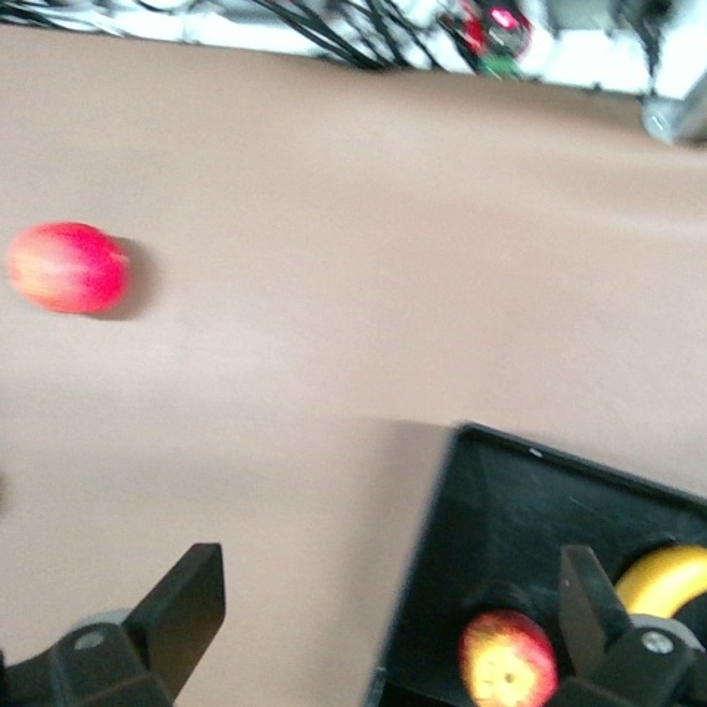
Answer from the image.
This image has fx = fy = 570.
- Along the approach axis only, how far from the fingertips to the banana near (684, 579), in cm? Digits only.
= 26.1
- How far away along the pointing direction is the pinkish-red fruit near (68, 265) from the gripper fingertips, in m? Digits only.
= 0.280
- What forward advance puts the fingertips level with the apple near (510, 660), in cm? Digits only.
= 23.2
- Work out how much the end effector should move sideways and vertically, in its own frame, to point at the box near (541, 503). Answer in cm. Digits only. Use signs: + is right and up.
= 10.5, -8.5
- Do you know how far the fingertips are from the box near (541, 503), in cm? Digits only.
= 33.7
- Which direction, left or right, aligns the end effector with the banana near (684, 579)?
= right
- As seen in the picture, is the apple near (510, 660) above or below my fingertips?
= below
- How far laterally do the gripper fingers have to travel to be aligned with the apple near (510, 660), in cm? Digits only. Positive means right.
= 7.0
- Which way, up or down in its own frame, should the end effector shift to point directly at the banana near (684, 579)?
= down
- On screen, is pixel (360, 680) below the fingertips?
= yes
